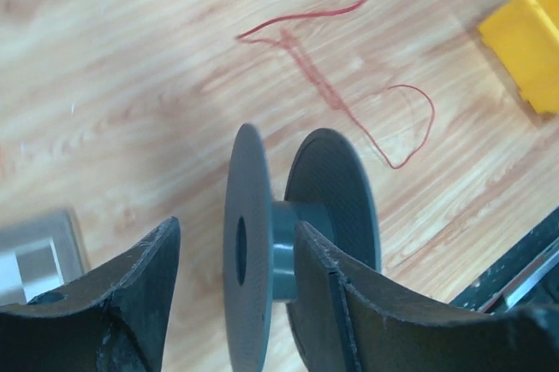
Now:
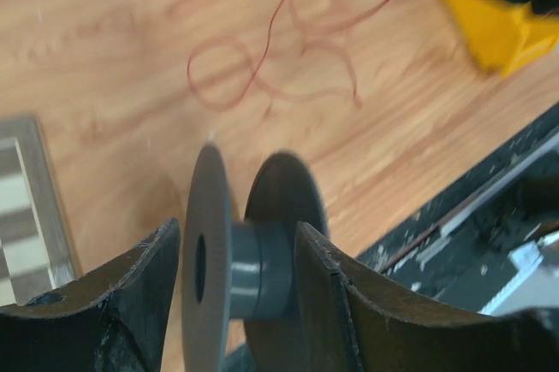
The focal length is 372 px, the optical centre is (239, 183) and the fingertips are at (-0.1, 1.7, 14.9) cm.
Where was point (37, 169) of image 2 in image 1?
[71, 268]
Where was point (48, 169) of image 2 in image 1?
[82, 266]
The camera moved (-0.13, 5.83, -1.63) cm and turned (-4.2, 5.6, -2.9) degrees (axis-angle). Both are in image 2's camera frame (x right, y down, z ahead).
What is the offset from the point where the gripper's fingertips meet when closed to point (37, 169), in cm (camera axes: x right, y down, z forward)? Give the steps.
Match in image 1: (71, 268)
Lens distortion: small
Corrected for the turn = (71, 268) rotated by (4.2, -5.6, 2.9) degrees = (24, 234)
Shift in y = 234 - 169 = 65 px
Pixels from centre = 234 - 183 = 51 px
Depth = (focal length * move down - pixels from centre * move ahead) / shift = (372 * 5.83 - 51 * (-1.63)) / 65 = (2168.76 - (-83.13)) / 65 = 2251.89 / 65 = 34.6 cm
Right of the camera: about -19.0 cm
Down from the camera: about -1.3 cm
From the fingertips = (right, down, depth) - fingertips = (-19.0, -1.3, 34.6) - (-0.1, 1.7, 14.9) = (-18.9, -3.0, 19.7) cm
Would closing now pinch that exact spot? no
